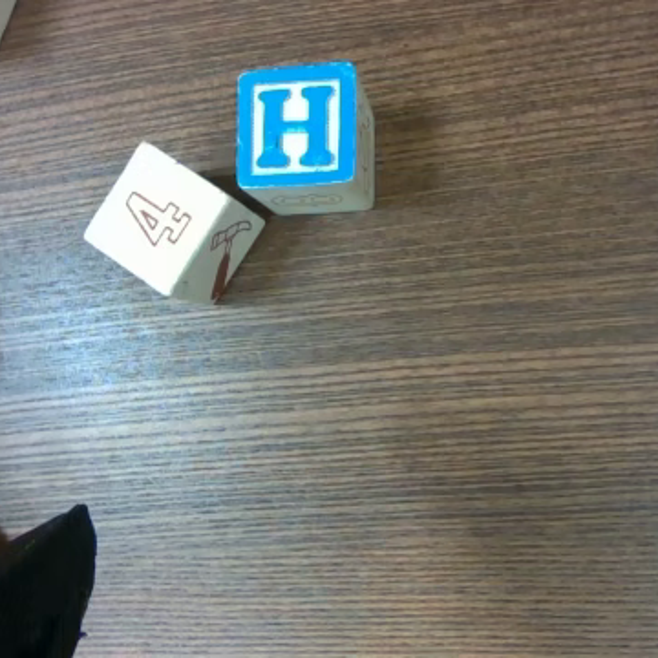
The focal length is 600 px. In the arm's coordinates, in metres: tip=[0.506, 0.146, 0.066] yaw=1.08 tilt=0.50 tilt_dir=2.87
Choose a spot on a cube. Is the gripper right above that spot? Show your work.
Cube: pixel (306, 116)
Going straight down, the gripper lands at: (412, 465)
Gap right in the picture ≈ -0.024 m
Gap up in the picture ≈ 0.089 m
Picture right, in the arm's axes = (cos(yaw), sin(yaw)) = (cos(1.08), sin(1.08)) = (0.471, 0.882)
Picture up, in the arm's axes = (-sin(yaw), cos(yaw)) = (-0.882, 0.471)
Move = gap right × picture right + gap up × picture up = -0.024 × (0.471, 0.882) + 0.089 × (-0.882, 0.471) = (-0.090, 0.021) m
Target = tip + move = (0.506, 0.146) + (-0.090, 0.021) = (0.416, 0.167) m
Length of the move = √((-0.090)² + 0.021²) = 0.092 m
Lined up (within 0.02 m)? 0.092 ≥ 0.02, so no
